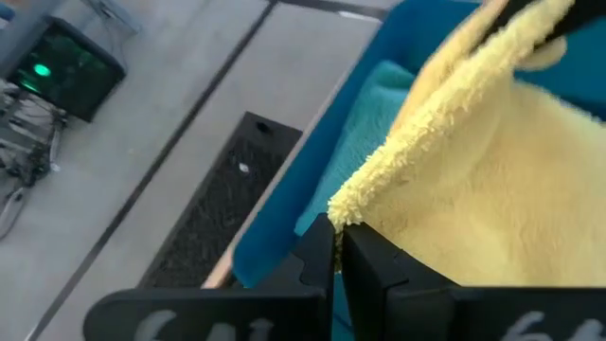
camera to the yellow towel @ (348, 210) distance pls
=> About 0.10 m
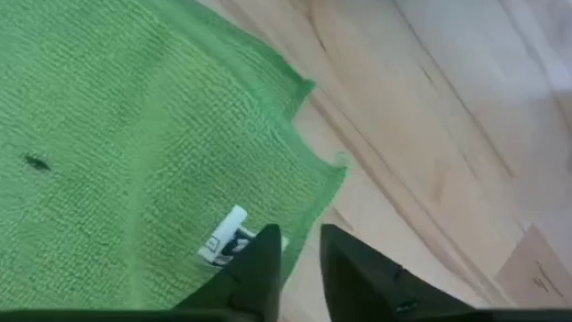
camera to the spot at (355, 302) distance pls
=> About 0.07 m
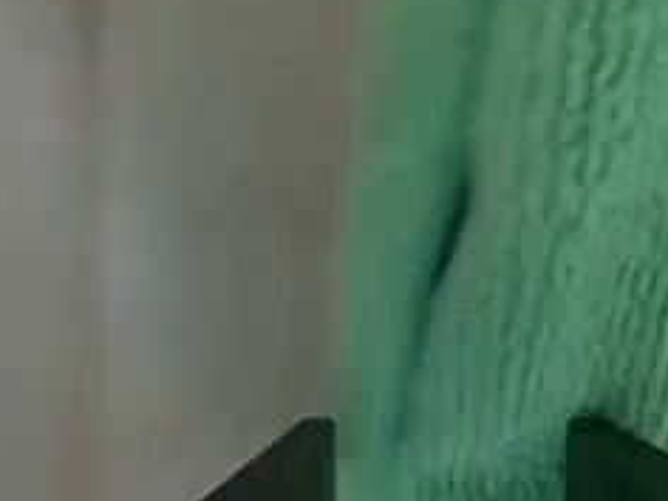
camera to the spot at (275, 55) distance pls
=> About 0.13 m
